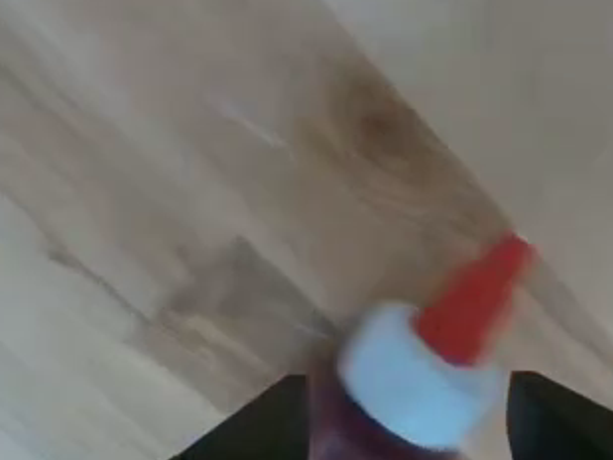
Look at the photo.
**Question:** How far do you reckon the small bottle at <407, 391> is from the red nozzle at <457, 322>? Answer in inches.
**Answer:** 0.7

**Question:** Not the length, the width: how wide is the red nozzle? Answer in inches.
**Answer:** 0.5

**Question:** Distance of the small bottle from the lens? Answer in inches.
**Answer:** 4.8

